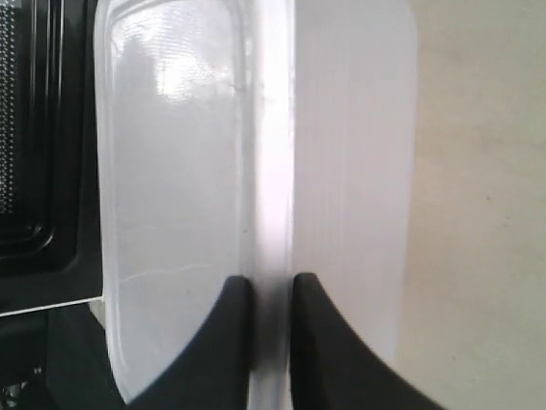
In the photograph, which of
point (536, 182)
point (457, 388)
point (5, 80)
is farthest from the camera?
point (5, 80)

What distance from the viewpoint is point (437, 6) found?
6.27 inches

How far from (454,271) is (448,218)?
0.058 ft

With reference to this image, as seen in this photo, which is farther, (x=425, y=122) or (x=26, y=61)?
(x=26, y=61)

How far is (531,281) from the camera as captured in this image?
0.465 ft

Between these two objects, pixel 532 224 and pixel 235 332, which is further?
pixel 532 224

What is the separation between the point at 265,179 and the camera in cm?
10.8

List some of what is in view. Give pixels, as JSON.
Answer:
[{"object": "container", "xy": [187, 165]}]

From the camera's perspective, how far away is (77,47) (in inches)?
13.16

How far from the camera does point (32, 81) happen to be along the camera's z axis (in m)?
0.333

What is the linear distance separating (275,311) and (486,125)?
95mm

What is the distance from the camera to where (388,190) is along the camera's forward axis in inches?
7.03

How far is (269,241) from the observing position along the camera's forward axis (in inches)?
4.27

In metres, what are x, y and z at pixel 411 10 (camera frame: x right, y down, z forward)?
(0.049, -0.069, 0.167)

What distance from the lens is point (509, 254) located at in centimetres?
14.6

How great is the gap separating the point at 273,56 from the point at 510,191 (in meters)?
0.085

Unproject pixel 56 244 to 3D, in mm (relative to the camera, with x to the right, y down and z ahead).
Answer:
(-163, 30, 362)

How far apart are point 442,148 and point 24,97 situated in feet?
0.970
